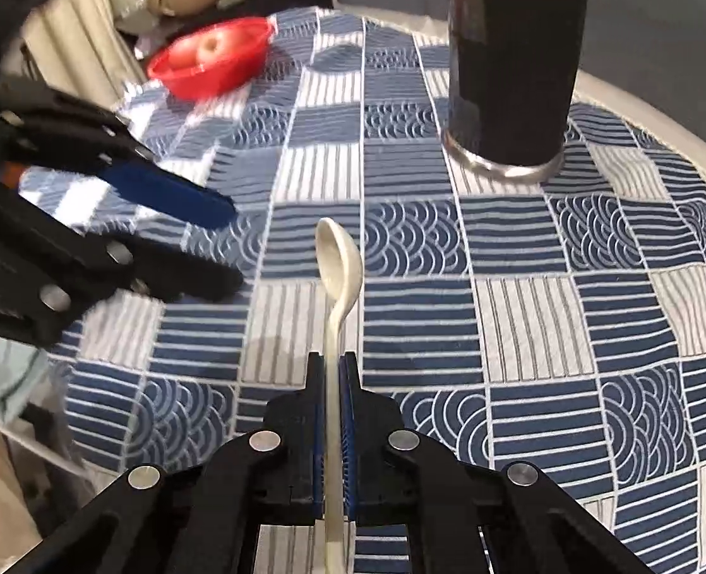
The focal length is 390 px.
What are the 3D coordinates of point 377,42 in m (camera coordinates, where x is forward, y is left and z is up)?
(0.465, -0.041, 0.338)

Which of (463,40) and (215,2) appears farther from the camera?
(215,2)

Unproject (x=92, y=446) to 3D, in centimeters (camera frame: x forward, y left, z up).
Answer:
(20.6, 17.4, -11.3)

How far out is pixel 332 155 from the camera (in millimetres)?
335

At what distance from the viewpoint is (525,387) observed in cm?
20.6

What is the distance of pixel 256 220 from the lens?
0.989ft

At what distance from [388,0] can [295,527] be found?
725 mm

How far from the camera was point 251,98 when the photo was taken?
1.355 feet

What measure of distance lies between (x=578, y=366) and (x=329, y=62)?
0.442 m

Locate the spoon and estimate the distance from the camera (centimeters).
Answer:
(337, 283), 16.0 centimeters

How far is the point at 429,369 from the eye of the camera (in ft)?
0.725

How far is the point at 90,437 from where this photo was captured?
20.9 cm

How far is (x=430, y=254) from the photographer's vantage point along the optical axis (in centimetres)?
26.4

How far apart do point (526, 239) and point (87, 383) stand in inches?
13.35

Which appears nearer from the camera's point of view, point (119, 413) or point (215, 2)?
point (119, 413)

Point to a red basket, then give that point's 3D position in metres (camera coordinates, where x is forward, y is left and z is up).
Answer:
(214, 57), at (0.387, 0.163, 0.275)

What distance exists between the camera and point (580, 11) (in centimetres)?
17.8

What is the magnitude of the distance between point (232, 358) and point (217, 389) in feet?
0.074
